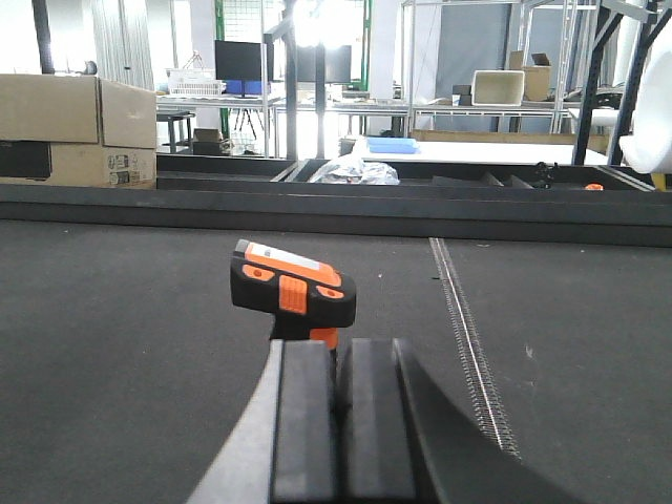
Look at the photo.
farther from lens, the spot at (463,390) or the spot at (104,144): the spot at (104,144)
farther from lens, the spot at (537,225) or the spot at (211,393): the spot at (537,225)
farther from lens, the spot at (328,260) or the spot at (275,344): the spot at (328,260)
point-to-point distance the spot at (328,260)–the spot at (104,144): 558 mm
